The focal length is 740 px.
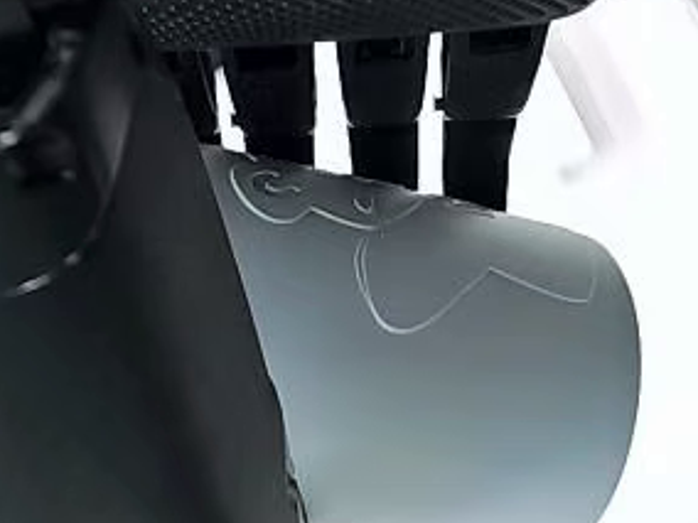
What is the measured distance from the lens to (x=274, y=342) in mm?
104

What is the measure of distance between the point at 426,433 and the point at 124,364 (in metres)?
0.059

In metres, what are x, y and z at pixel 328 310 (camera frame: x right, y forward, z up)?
(-0.004, 0.114, -0.008)

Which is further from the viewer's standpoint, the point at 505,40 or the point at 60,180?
the point at 505,40

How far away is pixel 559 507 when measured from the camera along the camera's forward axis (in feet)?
0.388

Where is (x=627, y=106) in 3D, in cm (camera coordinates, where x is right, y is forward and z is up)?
(24.1, 67.5, 13.5)

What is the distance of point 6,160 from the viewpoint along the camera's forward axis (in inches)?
1.97

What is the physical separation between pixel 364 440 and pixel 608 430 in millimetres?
40

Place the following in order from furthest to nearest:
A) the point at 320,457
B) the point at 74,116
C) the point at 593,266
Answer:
1. the point at 593,266
2. the point at 320,457
3. the point at 74,116

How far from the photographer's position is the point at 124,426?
0.062 meters

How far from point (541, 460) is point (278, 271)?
0.162ft

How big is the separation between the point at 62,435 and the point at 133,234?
1.9 centimetres

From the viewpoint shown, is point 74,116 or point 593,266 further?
point 593,266

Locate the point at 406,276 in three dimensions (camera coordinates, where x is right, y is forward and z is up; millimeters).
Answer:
(9, 118, -2)

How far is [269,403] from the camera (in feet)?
0.266

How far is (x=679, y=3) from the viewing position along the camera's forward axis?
67.7 cm

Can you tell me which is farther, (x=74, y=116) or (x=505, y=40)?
(x=505, y=40)

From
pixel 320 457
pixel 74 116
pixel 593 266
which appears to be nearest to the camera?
pixel 74 116

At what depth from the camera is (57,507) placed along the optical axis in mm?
64

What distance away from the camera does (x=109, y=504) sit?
0.065m

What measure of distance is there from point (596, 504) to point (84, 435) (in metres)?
0.090

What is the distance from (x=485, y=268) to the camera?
123 mm

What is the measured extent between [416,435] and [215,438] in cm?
4.6
